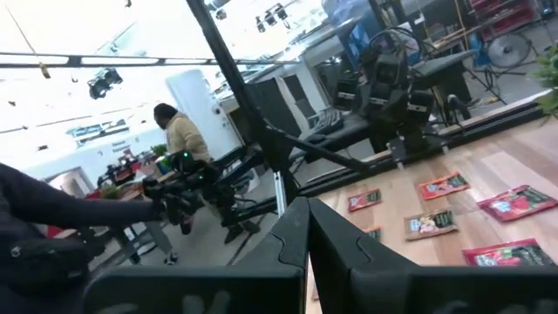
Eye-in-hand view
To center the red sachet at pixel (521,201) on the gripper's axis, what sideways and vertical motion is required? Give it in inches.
Move the gripper 12.9 inches right and 5.4 inches down.
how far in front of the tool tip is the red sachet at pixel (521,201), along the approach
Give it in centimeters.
Looks like 25.2 centimeters.
